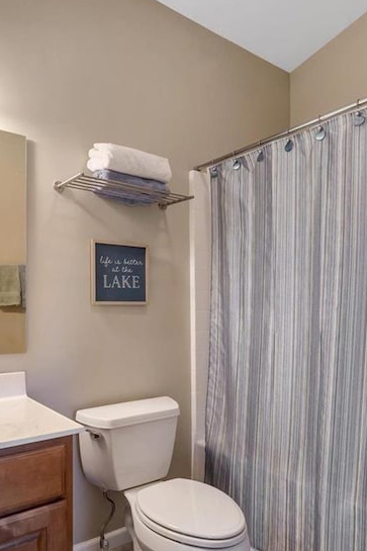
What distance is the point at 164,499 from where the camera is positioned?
1473 millimetres

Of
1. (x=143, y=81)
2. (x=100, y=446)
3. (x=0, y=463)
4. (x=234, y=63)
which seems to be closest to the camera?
(x=0, y=463)

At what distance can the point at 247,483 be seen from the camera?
1.84 meters

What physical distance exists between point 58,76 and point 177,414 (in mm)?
1536

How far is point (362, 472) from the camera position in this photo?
144cm

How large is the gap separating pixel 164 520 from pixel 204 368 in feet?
2.94

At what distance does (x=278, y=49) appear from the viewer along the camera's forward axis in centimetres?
253

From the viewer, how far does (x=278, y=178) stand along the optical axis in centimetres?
185

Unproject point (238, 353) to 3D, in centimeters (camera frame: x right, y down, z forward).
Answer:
(26, 38, 197)

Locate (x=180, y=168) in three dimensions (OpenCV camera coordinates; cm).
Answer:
(-2, -54, 217)

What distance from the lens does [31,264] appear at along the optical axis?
5.39ft

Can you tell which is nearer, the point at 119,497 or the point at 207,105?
the point at 119,497

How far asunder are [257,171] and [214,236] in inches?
15.2

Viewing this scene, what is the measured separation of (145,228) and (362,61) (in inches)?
56.2

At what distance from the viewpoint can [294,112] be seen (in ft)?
8.86

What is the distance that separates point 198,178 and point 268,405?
3.95 ft

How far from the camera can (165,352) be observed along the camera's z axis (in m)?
2.05

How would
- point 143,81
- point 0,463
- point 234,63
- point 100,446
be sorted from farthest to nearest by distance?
1. point 234,63
2. point 143,81
3. point 100,446
4. point 0,463

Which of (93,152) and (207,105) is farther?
(207,105)

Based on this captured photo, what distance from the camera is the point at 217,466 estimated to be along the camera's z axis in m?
2.01

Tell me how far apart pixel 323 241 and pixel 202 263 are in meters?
0.71

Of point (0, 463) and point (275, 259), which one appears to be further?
point (275, 259)

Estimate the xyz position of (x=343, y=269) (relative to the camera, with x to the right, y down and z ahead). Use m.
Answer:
(0.59, -0.01, 1.58)
